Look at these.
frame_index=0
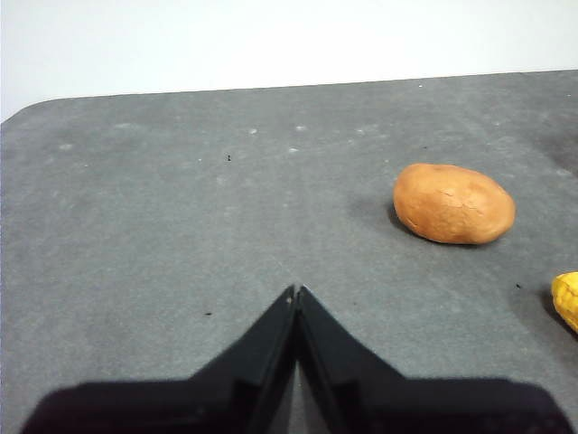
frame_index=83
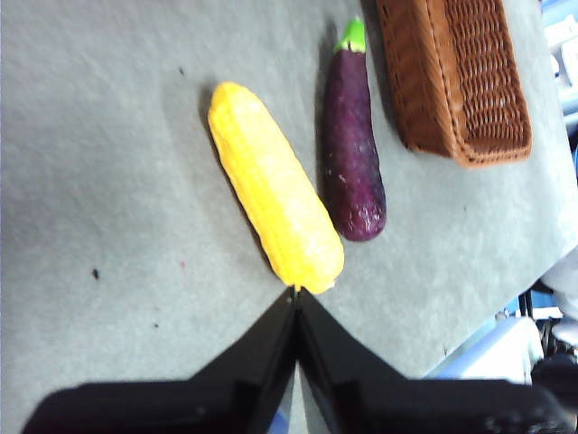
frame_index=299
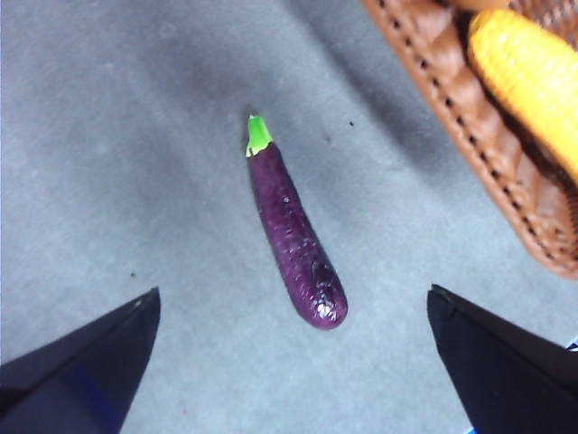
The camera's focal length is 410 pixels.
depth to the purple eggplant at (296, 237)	30.7cm.
